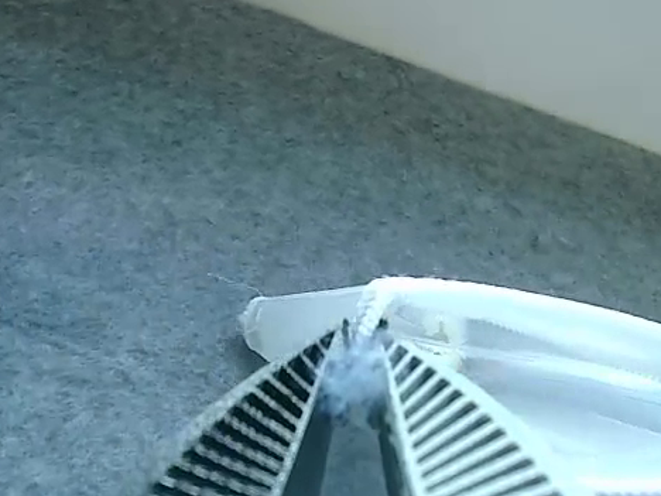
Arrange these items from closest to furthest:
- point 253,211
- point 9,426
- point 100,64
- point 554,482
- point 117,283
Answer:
1. point 554,482
2. point 9,426
3. point 117,283
4. point 253,211
5. point 100,64

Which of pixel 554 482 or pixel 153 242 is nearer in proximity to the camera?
pixel 554 482

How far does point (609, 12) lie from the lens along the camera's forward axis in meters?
0.408

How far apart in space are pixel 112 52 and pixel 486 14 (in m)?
0.246

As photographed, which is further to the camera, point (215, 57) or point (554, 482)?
point (215, 57)

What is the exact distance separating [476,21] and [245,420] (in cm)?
39.5

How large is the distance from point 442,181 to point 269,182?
0.112 metres

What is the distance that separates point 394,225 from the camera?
37.6cm

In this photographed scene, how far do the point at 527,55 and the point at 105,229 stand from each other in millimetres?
304

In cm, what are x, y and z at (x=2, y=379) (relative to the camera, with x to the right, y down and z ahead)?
(-14.0, 5.6, 28.4)

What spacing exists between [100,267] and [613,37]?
35.2 centimetres

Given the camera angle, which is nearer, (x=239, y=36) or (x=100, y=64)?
(x=100, y=64)

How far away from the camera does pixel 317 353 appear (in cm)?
12.6

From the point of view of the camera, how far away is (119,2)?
1.436ft

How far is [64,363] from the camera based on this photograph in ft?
0.959

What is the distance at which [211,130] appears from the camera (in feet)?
1.275

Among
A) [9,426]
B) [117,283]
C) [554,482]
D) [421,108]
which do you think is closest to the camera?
[554,482]

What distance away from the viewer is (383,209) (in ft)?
1.251

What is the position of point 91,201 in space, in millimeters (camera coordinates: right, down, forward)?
(-125, -24, 343)

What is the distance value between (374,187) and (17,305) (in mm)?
202

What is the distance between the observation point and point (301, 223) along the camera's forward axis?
0.362 meters

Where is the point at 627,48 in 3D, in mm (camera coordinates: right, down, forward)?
(201, -135, 423)

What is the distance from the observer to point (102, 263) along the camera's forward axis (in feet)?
1.062
